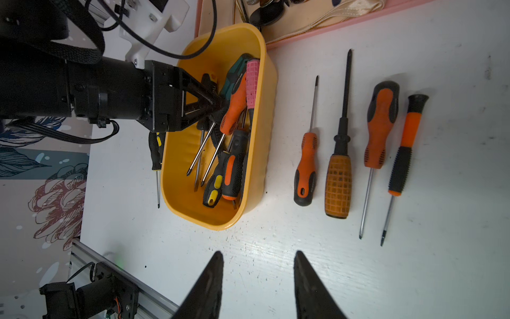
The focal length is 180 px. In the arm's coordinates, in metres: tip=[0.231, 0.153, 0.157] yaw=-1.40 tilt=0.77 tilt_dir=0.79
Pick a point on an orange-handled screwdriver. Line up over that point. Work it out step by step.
Orange-handled screwdriver: pixel (305, 177)
Where the gripper would land: (315, 217)
Gap right in the image ≈ -0.004 m
Gap up in the image ≈ 0.045 m
Image right, in the arm's axes = (cos(yaw), sin(yaw)) = (cos(-1.40), sin(-1.40)) = (0.170, -0.985)
Image up, in the arm's axes = (-sin(yaw), cos(yaw)) = (0.985, 0.170)
Move = gap right × image right + gap up × image up = -0.004 × (0.170, -0.985) + 0.045 × (0.985, 0.170) = (0.044, 0.012) m
Target = tip + move = (0.231, 0.153) + (0.044, 0.012) = (0.275, 0.165) m
Distance to move = √(0.044² + 0.012²) = 0.046 m
Lined up already (within 0.02 m)? 0.046 ≥ 0.02, so no
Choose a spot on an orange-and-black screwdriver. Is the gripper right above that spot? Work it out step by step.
Orange-and-black screwdriver: pixel (417, 99)
Where the gripper would land: (315, 217)
Gap right in the image ≈ 0.104 m
Gap up in the image ≈ 0.115 m
Image right, in the arm's axes = (cos(yaw), sin(yaw)) = (cos(-1.40), sin(-1.40)) = (0.170, -0.985)
Image up, in the arm's axes = (-sin(yaw), cos(yaw)) = (0.985, 0.170)
Move = gap right × image right + gap up × image up = 0.104 × (0.170, -0.985) + 0.115 × (0.985, 0.170) = (0.131, -0.083) m
Target = tip + move = (0.231, 0.153) + (0.131, -0.083) = (0.362, 0.070) m
Distance to move = √(0.131² + (-0.083)²) = 0.155 m
Lined up (within 0.02 m)? 0.155 ≥ 0.02, so no
